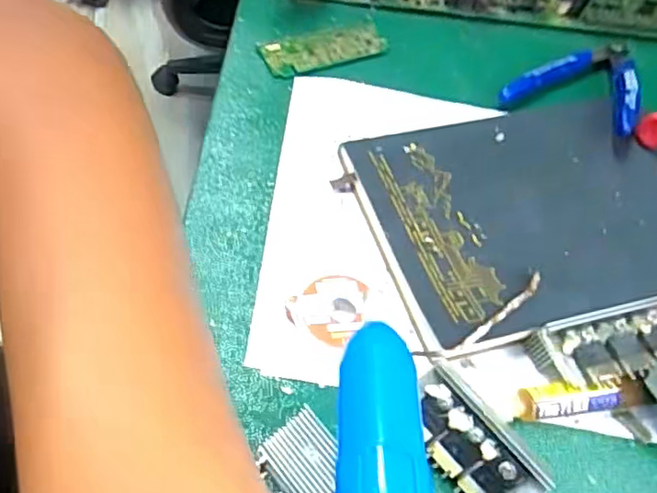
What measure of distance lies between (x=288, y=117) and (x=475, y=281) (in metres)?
0.15

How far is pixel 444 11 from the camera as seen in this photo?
46.6 cm

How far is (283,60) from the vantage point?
0.41 meters

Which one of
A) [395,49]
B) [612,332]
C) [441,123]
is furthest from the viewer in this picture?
[395,49]

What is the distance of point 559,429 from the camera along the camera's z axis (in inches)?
11.95

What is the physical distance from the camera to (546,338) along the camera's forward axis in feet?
1.01

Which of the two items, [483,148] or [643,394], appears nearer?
[643,394]

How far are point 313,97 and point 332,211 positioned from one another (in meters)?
0.09

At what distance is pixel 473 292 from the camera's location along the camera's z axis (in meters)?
0.32

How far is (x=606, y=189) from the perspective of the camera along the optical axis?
38.1cm

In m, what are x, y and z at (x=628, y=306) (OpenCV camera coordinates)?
(0.148, 0.032, 0.321)

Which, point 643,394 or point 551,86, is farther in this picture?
point 551,86

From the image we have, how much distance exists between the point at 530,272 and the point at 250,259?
14.8cm

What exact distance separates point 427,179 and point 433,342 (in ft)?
0.34

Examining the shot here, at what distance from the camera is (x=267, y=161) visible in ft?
1.17

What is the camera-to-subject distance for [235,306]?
300 millimetres

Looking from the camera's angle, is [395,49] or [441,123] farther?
[395,49]

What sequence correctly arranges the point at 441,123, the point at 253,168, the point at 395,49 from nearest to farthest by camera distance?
the point at 253,168 → the point at 441,123 → the point at 395,49

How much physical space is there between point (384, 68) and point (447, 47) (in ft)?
0.18

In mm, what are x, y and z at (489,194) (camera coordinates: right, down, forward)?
(91, -29, 363)

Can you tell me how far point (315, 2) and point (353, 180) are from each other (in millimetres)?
173

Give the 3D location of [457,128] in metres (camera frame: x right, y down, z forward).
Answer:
(0.077, -0.072, 0.389)

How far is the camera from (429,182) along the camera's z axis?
0.35m
